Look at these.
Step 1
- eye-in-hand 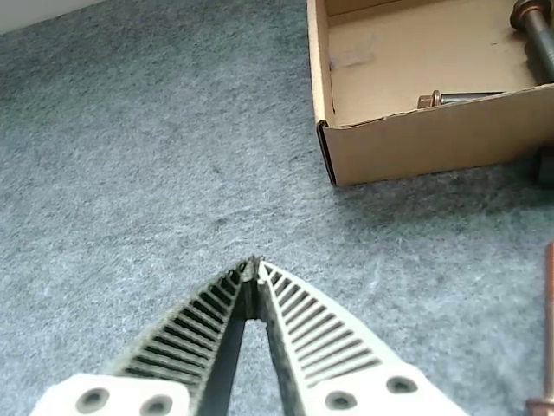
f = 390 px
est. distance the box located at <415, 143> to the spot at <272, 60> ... 145 millimeters.
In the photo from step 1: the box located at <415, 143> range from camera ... 180 millimeters.
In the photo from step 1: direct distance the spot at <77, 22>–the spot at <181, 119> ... 217 millimeters.
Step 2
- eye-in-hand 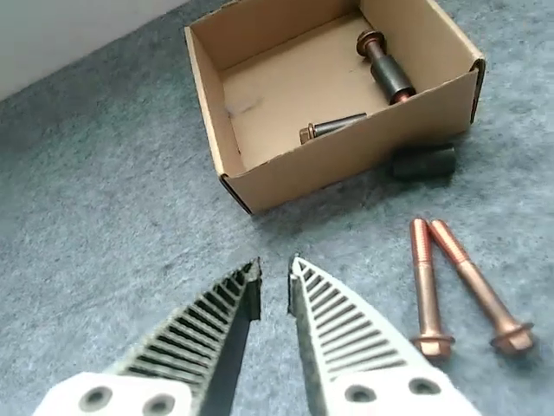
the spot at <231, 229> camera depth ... 259 millimeters.
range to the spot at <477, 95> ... 216 millimeters.
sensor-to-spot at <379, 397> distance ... 73 millimeters.
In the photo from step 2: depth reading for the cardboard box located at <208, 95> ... 258 millimeters.
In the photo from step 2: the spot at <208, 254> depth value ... 255 millimeters.
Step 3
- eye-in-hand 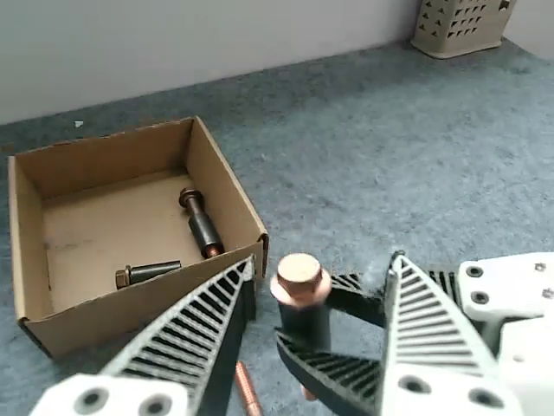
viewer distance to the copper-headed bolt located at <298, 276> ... 128 millimeters.
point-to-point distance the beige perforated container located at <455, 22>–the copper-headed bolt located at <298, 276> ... 557 millimeters.
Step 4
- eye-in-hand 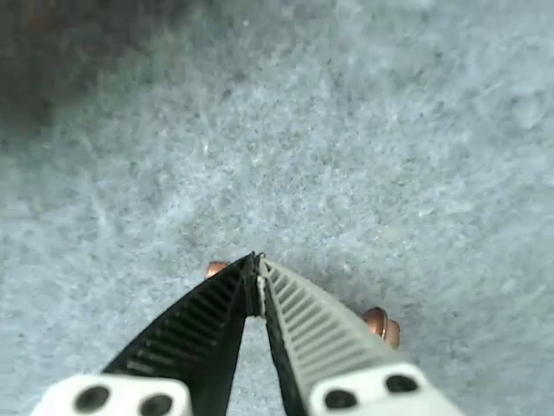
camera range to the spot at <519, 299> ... 148 millimeters.
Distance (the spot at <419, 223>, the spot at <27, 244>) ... 136 millimeters.
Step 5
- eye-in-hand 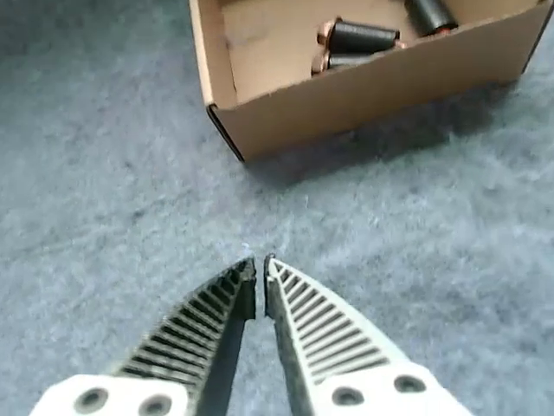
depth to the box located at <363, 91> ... 181 millimeters.
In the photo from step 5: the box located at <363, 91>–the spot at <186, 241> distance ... 114 millimeters.
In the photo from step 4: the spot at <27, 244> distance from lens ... 138 millimeters.
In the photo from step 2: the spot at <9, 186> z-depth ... 358 millimeters.
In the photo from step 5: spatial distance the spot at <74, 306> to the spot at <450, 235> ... 187 millimeters.
